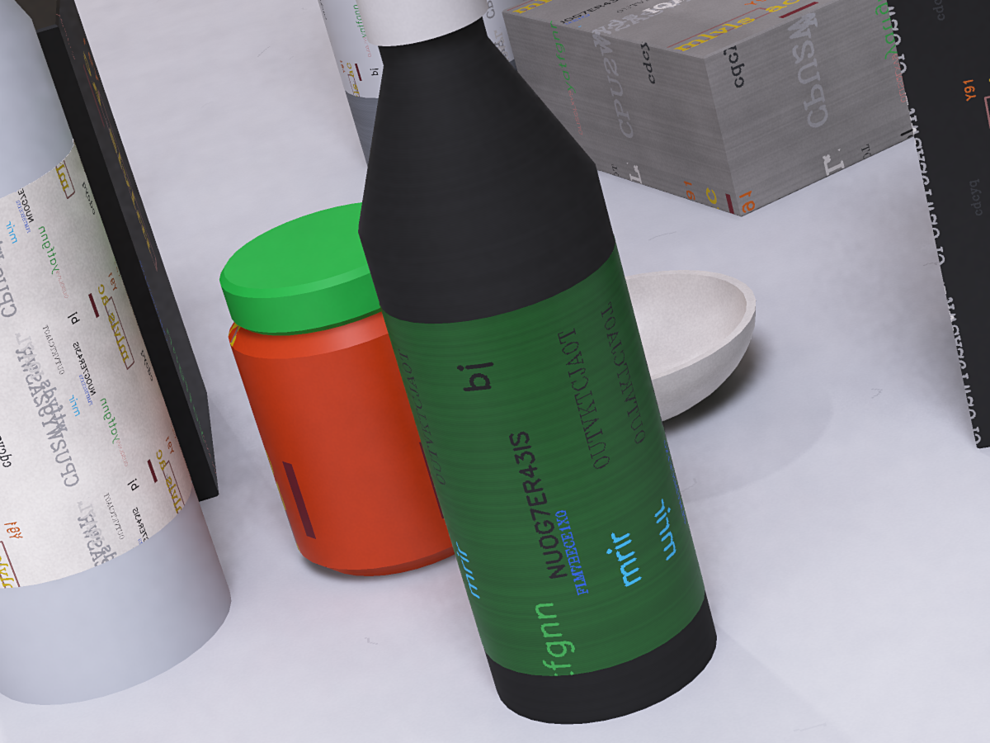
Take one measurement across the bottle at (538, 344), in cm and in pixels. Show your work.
True size ~ 6.0 cm
Opposite edges: (403, 381), (635, 319)
Size in the image = sqrt((635 - 403)**2 + (381 - 319)**2) = 240 px
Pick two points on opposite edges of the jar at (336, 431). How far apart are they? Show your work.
True size ~ 11.0 cm
Opposite edges: (282, 224), (375, 576)
Size in the image = sqrt((375 - 282)**2 + (576 - 224)**2) = 364 px
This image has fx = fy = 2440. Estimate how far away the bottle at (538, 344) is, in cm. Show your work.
Distance from the camera = focal length * true size / size in the image = 2440 * 6.0 / 240 = 61.0 cm
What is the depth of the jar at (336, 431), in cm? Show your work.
Distance from the camera = focal length * true size / size in the image = 2440 * 11.0 / 364 = 73.7 cm
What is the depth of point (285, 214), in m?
1.063
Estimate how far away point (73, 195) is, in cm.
67.4
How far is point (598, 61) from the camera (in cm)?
96.7
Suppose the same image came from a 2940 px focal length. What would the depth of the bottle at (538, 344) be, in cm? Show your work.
Distance from the camera = focal length * true size / size in the image = 2940 * 6.0 / 240 = 73.5 cm
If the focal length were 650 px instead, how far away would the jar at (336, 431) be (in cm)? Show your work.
Distance from the camera = focal length * true size / size in the image = 650 * 11.0 / 364 = 19.6 cm
